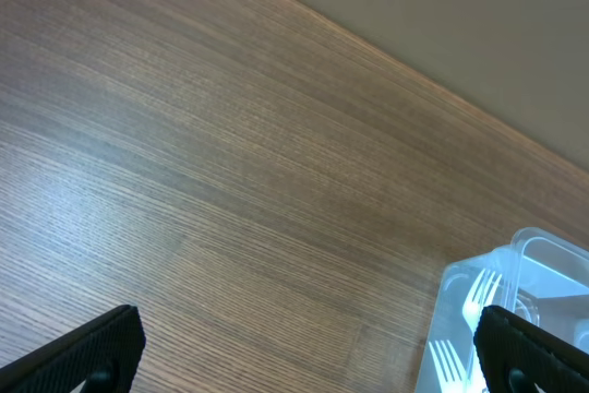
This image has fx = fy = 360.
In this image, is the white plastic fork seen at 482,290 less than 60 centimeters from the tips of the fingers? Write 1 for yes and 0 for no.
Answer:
1
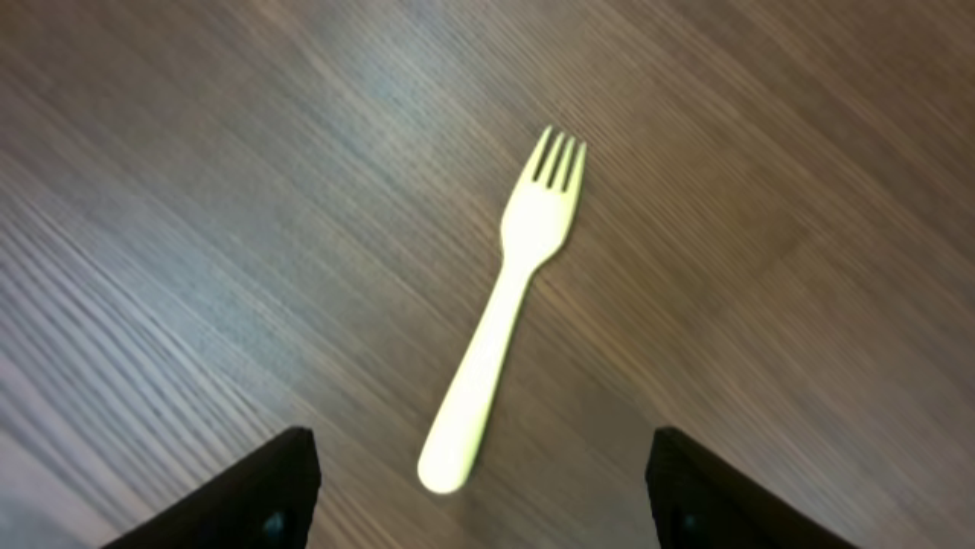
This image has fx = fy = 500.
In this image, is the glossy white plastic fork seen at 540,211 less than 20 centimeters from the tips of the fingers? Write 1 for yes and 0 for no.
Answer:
1
